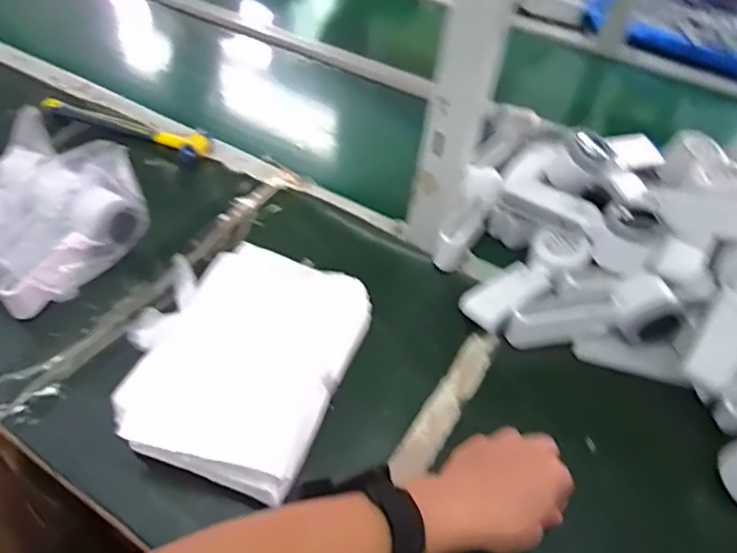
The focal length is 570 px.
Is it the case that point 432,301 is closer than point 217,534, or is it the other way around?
point 217,534

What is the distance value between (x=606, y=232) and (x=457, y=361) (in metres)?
0.212

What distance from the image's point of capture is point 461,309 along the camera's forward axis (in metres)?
0.582

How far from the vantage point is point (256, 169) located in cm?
76.5

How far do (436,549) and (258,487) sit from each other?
0.460 ft

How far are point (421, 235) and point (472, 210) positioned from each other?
0.216 ft

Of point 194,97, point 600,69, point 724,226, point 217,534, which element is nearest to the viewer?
point 217,534

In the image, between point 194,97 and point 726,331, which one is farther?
point 194,97

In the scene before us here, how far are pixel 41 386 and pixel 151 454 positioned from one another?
5.61 inches

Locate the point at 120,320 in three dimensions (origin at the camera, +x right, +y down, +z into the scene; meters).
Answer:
(-0.245, 0.044, 0.548)

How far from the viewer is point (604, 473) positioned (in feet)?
1.931

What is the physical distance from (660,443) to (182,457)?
0.456 meters

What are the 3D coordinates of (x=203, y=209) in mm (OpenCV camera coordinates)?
(-198, -80, 678)

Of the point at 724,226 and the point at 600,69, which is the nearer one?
the point at 724,226

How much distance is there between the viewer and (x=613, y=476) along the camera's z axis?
0.583 metres

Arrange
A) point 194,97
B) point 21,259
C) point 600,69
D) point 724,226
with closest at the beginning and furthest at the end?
point 21,259 < point 724,226 < point 600,69 < point 194,97

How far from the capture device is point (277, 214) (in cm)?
67.1

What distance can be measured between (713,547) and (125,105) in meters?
0.891

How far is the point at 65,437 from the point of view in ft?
2.061

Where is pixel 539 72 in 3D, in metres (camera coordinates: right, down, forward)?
(0.360, -0.430, 1.282)

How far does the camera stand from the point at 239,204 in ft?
2.270

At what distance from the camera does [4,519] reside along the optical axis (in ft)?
1.958

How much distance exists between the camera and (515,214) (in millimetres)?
666
